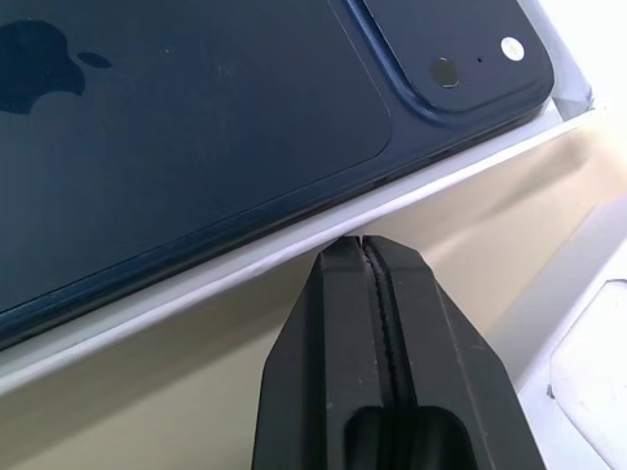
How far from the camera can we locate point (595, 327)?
0.371 feet

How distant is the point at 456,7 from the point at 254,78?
52 millimetres

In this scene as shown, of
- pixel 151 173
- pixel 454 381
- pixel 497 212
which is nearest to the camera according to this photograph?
pixel 454 381

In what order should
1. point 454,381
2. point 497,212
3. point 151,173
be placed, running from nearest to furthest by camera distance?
point 454,381 → point 151,173 → point 497,212

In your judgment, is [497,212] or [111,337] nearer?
[111,337]

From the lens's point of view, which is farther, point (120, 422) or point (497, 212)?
point (497, 212)

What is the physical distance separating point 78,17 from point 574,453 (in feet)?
0.405

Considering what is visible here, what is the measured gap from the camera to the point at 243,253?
0.087m

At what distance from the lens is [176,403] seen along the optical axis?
0.094 m

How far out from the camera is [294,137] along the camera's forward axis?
0.301 feet

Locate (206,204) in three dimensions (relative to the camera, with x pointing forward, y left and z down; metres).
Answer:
(0.084, 0.018, -0.005)

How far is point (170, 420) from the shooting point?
94mm

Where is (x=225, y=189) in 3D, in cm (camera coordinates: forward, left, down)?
(8.5, 1.5, -0.8)

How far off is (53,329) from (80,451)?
0.091ft

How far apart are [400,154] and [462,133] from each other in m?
0.016

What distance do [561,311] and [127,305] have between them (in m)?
0.085

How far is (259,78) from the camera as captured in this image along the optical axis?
93mm

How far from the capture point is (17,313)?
0.070 meters

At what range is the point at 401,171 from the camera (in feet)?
0.326

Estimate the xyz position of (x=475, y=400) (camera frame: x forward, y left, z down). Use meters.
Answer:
(0.061, -0.019, 0.020)

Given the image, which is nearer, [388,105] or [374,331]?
[374,331]

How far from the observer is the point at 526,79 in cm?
11.3

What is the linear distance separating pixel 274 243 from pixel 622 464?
0.275ft
